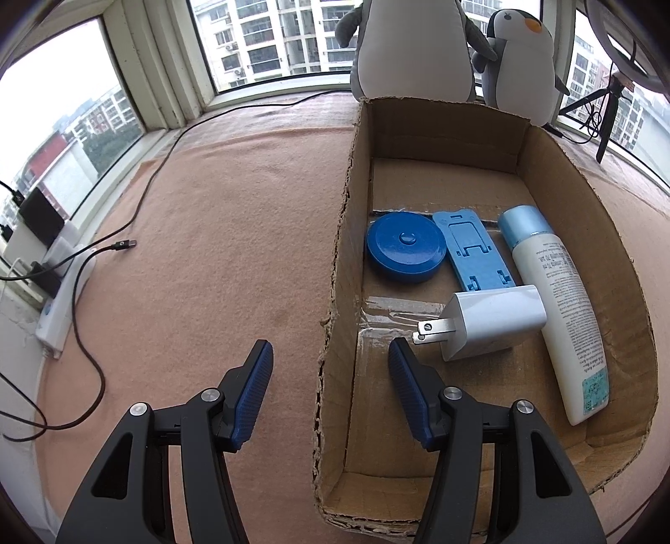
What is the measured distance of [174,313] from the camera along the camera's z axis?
0.152m

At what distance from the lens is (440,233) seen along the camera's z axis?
14.0 cm

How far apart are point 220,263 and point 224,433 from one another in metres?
0.133

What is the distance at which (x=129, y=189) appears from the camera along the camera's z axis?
0.254m

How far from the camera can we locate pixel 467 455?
46 mm

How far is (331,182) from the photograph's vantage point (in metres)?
0.209

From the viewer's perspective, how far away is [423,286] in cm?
13.8

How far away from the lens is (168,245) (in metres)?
0.186

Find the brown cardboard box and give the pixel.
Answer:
(335, 268)

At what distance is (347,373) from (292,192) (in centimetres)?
15.6

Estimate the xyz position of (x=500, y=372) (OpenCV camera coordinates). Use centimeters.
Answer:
(9.6, 5.3, 11.2)

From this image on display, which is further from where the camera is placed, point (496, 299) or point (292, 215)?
point (292, 215)

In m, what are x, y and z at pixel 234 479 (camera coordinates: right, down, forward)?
(-0.050, 0.107, 0.096)

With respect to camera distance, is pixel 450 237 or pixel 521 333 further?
pixel 450 237

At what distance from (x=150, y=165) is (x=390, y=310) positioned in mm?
377

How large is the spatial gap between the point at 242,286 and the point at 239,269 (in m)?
0.015

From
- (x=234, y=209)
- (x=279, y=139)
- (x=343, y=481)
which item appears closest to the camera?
(x=343, y=481)

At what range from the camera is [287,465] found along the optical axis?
0.101m
